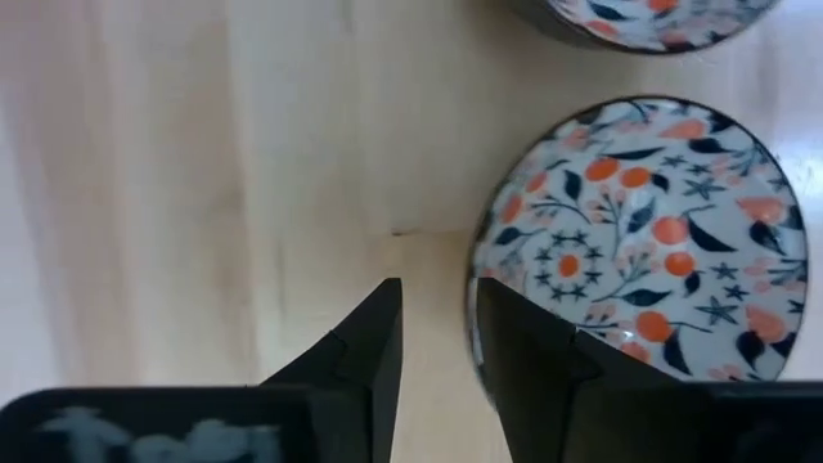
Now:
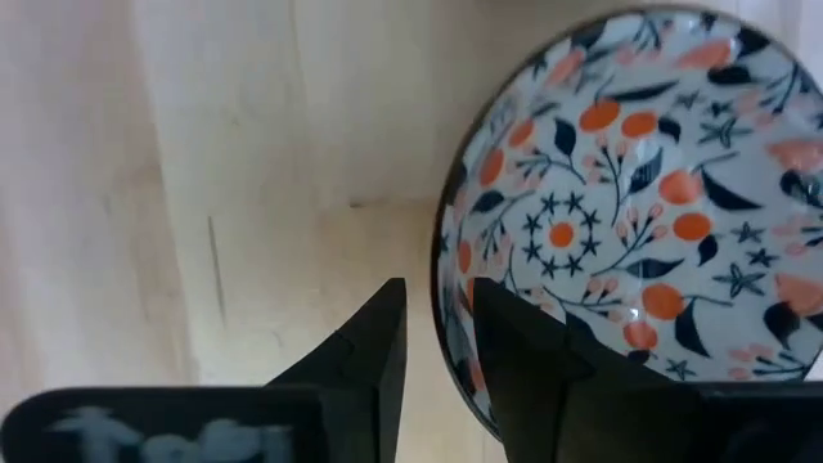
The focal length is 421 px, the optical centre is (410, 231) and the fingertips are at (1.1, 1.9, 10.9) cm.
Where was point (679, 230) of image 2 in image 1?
[669, 266]
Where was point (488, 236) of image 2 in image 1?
[506, 264]
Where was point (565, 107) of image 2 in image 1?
[573, 162]
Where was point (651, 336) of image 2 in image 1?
[642, 355]
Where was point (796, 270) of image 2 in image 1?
[763, 304]
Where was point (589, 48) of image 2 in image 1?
[591, 123]
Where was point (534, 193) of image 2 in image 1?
[546, 230]
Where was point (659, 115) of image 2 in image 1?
[650, 171]
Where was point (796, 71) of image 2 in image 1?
[756, 145]
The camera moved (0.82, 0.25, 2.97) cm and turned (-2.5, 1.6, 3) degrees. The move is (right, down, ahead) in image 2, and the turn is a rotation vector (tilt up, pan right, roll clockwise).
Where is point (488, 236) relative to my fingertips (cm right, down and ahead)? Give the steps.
Match in image 1: (506, 264)
Lens distortion: small
Without the rotation = (506, 264) rotated by (2.5, -1.6, -3) degrees = (495, 241)
Parallax in x = 495 - 488 = 7 px, too small to triangulate
Depth by eye: about 13.8 cm
Right of the camera = (x - centre x) * depth / focal length = (488 - 410) * 13.8 / 421 = 2.6 cm
Down from the camera = (y - centre y) * depth / focal length = (236 - 231) * 13.8 / 421 = 0.2 cm
Offset = (right, down, depth) - fingertips = (2.6, 0.2, 13.8) - (1.1, 1.9, 10.9) = (1.5, -1.7, 2.9) cm
Between the fingers? no
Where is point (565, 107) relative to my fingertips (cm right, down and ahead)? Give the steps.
Match in image 1: (573, 162)
Lens distortion: small
Without the rotation = (573, 162) rotated by (2.5, -1.6, -3) degrees = (557, 136)
Parallax in y = 136 - 107 = 29 px
Pixels from centre = 136 - 231 = -95 px
Depth = (focal length * move down - pixels from centre * move ahead) / parallax = (421 * 0.25 - (-95) * 2.97) / 29 = (105.25 - (-282.15)) / 29 = 387.4 / 29 = 13.4 cm
Right of the camera = (x - centre x) * depth / focal length = (565 - 410) * 13.4 / 421 = 4.9 cm
Down from the camera = (y - centre y) * depth / focal length = (107 - 231) * 13.4 / 421 = -3.9 cm
Offset = (right, down, depth) - fingertips = (4.9, -3.9, 13.4) - (1.1, 1.9, 10.9) = (3.8, -5.8, 2.5) cm
Between the fingers? no
